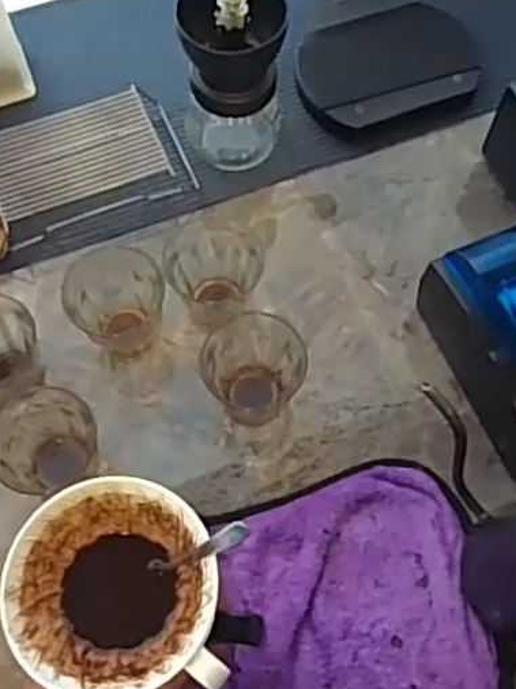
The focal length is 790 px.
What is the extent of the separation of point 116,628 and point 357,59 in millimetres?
556

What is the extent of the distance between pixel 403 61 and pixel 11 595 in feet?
1.956

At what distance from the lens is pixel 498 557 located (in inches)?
23.62

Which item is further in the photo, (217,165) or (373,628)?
(217,165)

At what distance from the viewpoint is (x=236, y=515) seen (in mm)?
621

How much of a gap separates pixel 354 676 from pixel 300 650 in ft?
0.139

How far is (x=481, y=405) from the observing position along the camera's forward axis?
2.070 feet

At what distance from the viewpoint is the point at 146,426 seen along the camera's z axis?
0.645 metres

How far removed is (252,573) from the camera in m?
0.600

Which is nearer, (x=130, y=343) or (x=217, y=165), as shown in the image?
(x=130, y=343)

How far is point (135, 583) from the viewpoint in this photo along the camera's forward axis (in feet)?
1.787

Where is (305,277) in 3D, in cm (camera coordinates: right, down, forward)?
(4.2, -6.0, 70.3)

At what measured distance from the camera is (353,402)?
66.1 cm

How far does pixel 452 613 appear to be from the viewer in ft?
1.926

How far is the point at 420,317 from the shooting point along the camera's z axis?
0.688 m

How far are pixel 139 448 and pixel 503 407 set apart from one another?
0.944ft

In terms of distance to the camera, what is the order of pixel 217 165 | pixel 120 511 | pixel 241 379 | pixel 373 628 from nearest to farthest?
1. pixel 120 511
2. pixel 373 628
3. pixel 241 379
4. pixel 217 165

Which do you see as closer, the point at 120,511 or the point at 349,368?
the point at 120,511

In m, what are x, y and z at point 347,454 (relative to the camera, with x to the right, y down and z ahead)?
(0.072, 0.088, 0.640)

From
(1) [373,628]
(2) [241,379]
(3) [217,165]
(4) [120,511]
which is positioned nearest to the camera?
(4) [120,511]

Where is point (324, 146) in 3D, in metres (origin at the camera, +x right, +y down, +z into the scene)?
(0.063, -0.187, 0.748)

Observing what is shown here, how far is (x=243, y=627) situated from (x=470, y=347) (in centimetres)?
27.2

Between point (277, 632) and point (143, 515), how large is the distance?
185mm
